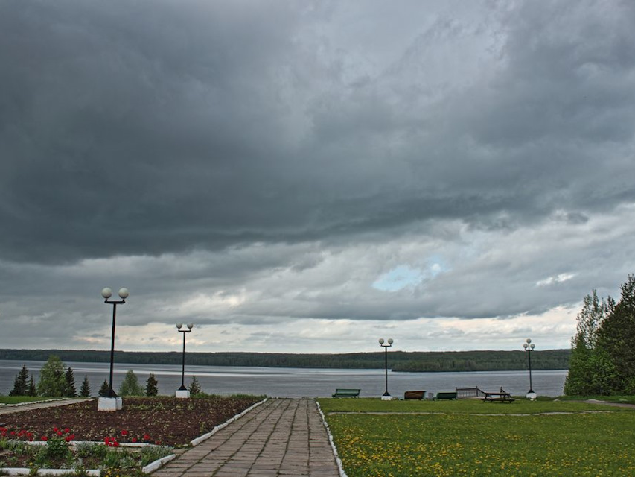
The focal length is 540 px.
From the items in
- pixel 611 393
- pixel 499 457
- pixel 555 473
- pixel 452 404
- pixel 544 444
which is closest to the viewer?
pixel 555 473

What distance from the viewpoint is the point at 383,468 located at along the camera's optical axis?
997cm

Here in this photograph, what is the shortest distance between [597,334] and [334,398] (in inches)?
1328

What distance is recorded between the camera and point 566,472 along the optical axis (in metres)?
10.4

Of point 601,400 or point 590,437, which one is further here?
point 601,400

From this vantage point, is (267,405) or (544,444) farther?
(267,405)

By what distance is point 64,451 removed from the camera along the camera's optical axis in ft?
34.0

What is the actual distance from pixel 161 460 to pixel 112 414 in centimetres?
1003

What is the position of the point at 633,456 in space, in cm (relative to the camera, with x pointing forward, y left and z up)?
(1284, -737, -508)

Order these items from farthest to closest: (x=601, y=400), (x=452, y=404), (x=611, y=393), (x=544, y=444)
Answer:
(x=611, y=393) > (x=601, y=400) > (x=452, y=404) > (x=544, y=444)

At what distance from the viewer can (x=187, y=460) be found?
1071 centimetres

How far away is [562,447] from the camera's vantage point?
14.1m

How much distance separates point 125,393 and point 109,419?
63695mm

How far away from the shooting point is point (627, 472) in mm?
10566

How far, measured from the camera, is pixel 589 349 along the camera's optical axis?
187 ft

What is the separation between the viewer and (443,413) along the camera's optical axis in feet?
78.7

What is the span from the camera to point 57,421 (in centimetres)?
1667

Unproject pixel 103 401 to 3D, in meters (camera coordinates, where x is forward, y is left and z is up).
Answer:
(20.86, 8.24, -6.27)

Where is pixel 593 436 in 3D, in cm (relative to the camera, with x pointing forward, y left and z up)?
(1656, -832, -596)

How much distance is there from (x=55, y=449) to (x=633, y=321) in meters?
37.0

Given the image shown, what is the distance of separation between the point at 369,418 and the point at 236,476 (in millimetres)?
12450

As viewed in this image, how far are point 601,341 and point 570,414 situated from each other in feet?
93.0

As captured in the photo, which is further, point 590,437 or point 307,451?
point 590,437
